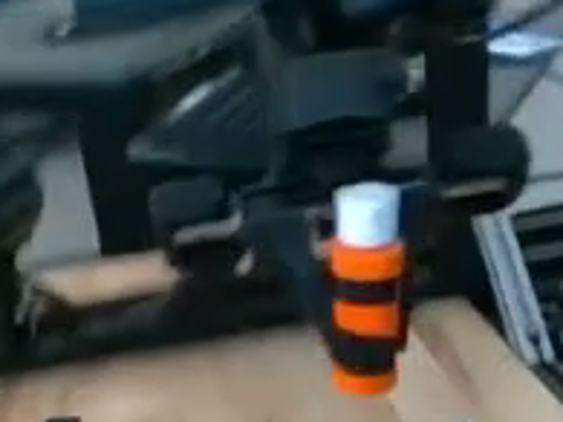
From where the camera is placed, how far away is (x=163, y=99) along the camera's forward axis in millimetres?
990

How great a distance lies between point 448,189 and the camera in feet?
1.651

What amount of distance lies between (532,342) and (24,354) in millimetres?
364

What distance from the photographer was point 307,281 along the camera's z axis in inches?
17.96

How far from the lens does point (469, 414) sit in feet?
1.940

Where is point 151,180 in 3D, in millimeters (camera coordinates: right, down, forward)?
(-139, -31, 986)

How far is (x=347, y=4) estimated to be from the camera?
0.494 meters

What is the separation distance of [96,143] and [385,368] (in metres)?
0.618

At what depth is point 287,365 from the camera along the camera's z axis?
2.178ft

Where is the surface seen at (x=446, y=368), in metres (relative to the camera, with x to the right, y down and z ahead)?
(0.110, 0.108, 0.644)

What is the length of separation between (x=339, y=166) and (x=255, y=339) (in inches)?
10.40

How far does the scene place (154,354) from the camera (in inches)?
27.29

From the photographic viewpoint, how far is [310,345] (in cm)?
68.7

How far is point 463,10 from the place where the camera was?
49.1 cm

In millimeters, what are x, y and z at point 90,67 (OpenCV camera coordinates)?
(-204, -150, 991)
